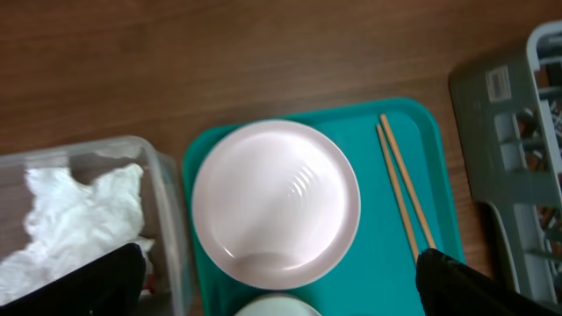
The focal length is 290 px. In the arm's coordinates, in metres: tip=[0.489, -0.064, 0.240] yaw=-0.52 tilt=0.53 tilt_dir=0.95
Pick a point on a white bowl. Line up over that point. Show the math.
White bowl: at (277, 201)
Where the gripper would land: (267, 202)
Gap right in the image ≈ 0.012 m
Gap up in the image ≈ 0.001 m
Image right, in the arm's axes = (cos(yaw), sin(yaw)) = (cos(-0.52), sin(-0.52)) = (0.868, -0.497)
Image up, in the arm's axes = (-sin(yaw), cos(yaw)) = (0.497, 0.868)
Move = gap right × image right + gap up × image up = 0.012 × (0.868, -0.497) + 0.001 × (0.497, 0.868) = (0.011, -0.005) m
Goal = tip + move = (0.489, -0.064) + (0.011, -0.005) = (0.500, -0.069) m
Distance to move = √(0.011² + (-0.005)²) = 0.012 m
Lined up already (within 0.02 m)? 0.012 < 0.02, so yes
